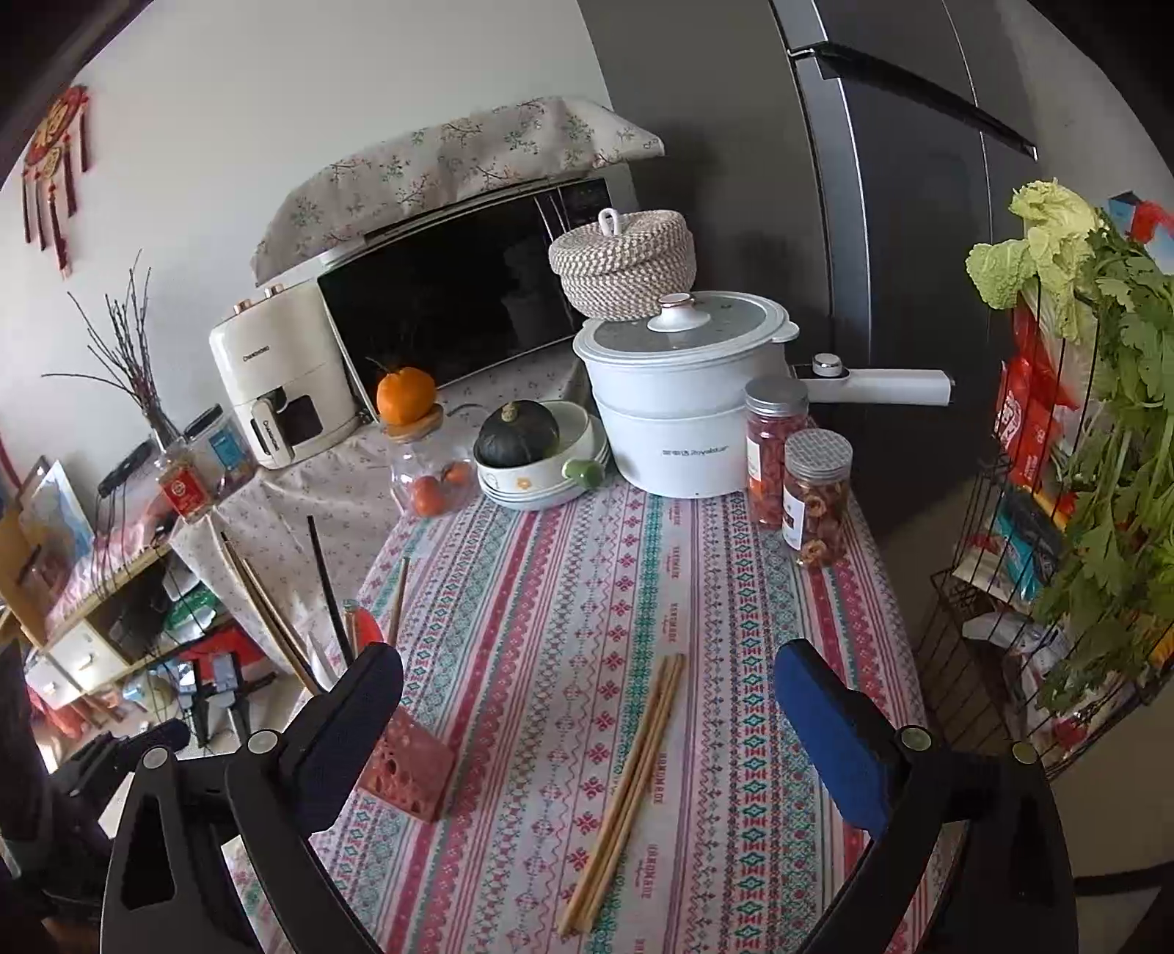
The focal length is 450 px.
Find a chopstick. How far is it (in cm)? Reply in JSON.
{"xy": [588, 896], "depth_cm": 21.6}
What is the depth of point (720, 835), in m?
0.234
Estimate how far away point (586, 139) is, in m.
0.467
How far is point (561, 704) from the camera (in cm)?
34.8
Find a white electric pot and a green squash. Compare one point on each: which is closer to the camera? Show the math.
White electric pot: pixel (670, 376), depth ≈ 38.2 cm
Green squash: pixel (519, 435), depth ≈ 50.8 cm
Depths: 38.2 < 50.8
Closer: white electric pot
